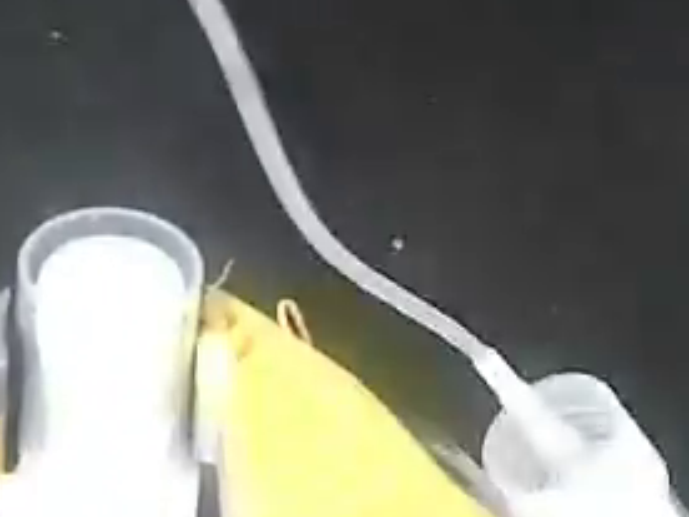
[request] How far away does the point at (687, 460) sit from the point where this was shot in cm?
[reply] 20.0
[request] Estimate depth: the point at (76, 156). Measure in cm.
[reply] 16.5
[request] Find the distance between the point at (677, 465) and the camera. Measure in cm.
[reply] 20.0
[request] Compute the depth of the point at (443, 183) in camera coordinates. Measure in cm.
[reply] 17.6
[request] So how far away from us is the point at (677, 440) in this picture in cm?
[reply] 19.8
